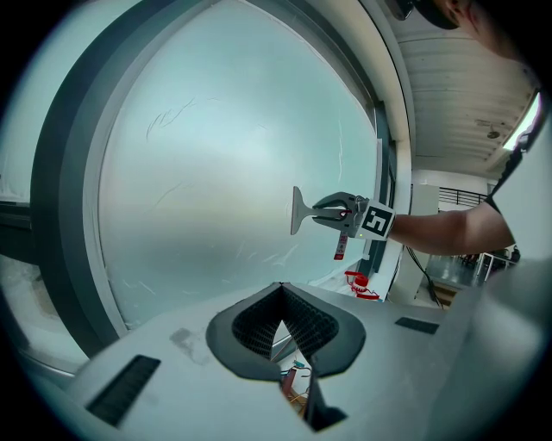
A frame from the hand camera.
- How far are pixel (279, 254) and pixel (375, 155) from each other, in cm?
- Estimated: 130.1 cm.
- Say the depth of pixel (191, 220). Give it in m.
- It's about 0.252 m away.
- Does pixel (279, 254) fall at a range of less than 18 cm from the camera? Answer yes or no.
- no
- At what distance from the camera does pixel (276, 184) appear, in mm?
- I'd say 376 mm.
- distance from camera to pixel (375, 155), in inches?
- Estimated at 39.4 in.
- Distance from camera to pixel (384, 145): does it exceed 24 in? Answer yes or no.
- yes
